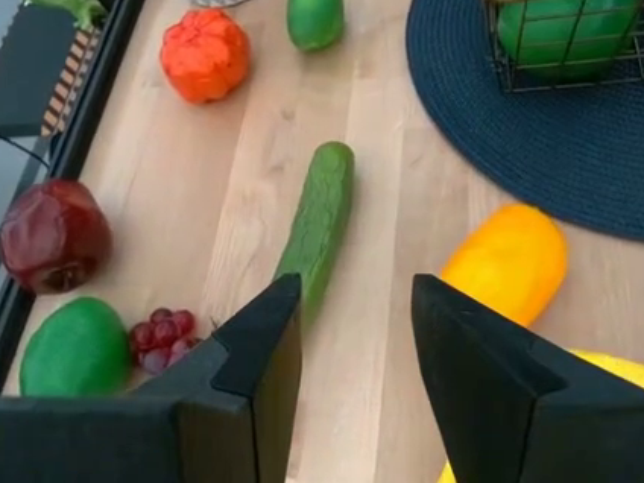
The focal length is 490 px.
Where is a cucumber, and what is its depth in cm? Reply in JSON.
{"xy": [319, 222], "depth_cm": 32.5}
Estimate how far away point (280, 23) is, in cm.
46.2
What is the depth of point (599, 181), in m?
0.314
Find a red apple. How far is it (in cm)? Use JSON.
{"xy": [53, 234], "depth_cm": 35.3}
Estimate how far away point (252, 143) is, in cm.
41.3
